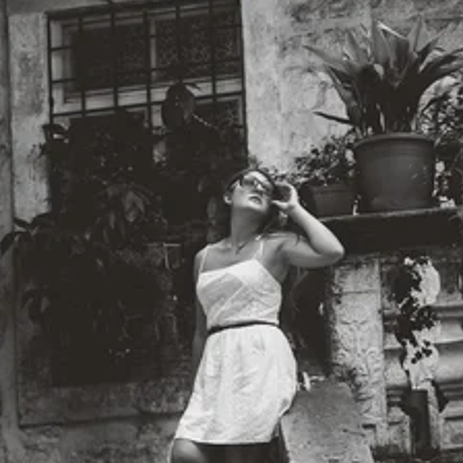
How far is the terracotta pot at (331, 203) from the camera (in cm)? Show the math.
Endpoints: (301, 196), (355, 196)
Actual size ~ 22.7 cm
Apparent size = 355 - 301 = 54 px
Focal length ~ 2190 px
Distance = focal length * actual size / apparent size = 2190 * 22.7 / 54 = 920.6 cm
